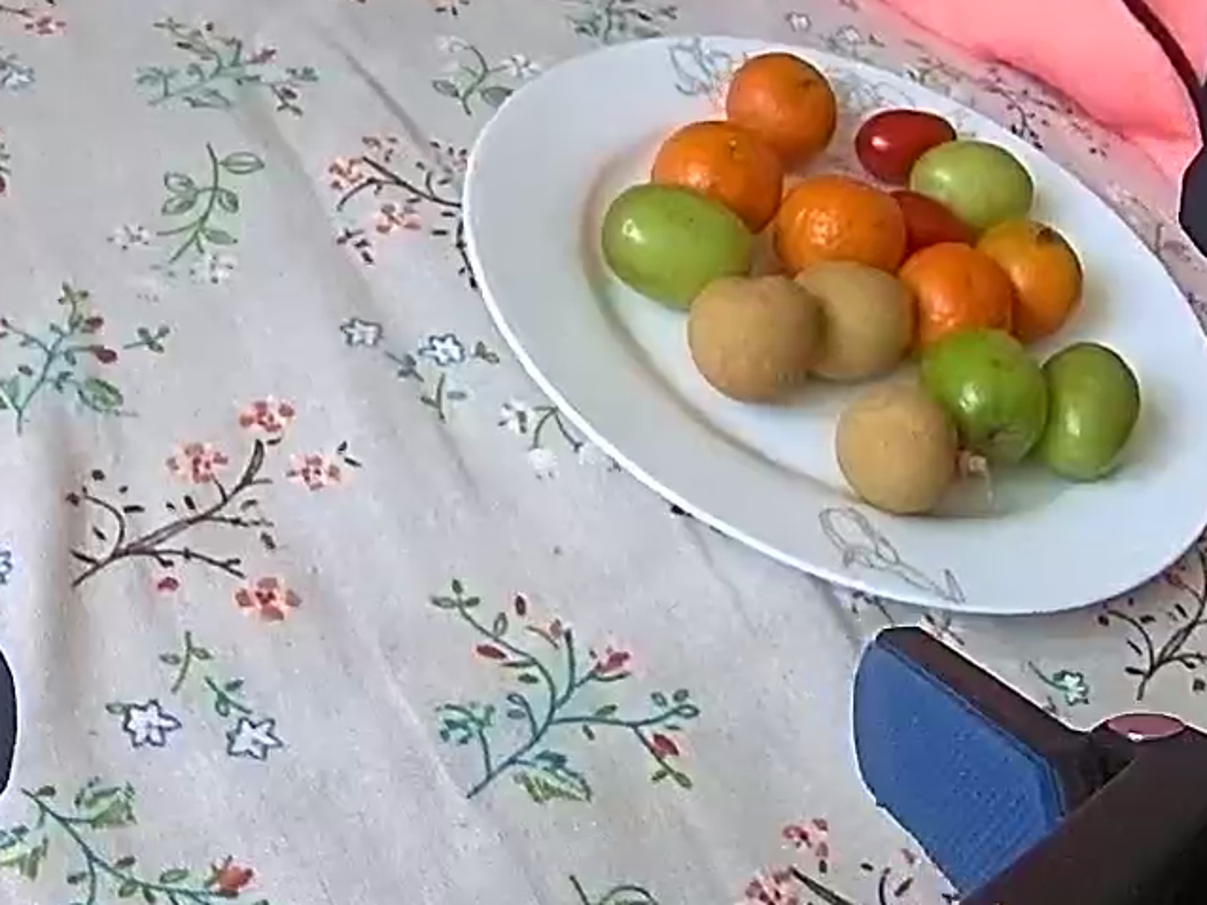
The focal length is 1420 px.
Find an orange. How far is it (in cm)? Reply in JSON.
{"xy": [716, 158], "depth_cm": 34.7}
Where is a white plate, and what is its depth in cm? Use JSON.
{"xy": [1030, 542], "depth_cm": 29.4}
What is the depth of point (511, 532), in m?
0.291
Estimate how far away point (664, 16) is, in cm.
45.8
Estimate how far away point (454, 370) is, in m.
0.322
